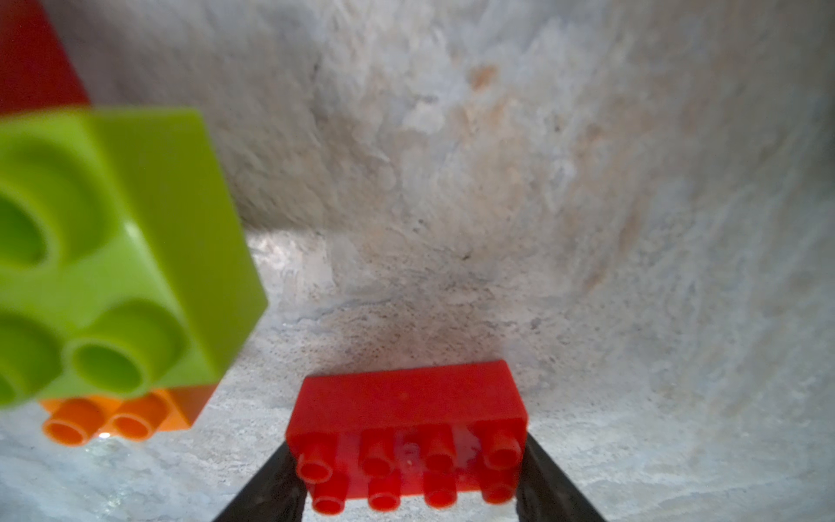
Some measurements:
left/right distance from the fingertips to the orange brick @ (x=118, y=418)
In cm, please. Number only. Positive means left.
+6.6
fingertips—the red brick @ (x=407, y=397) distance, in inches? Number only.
0.9
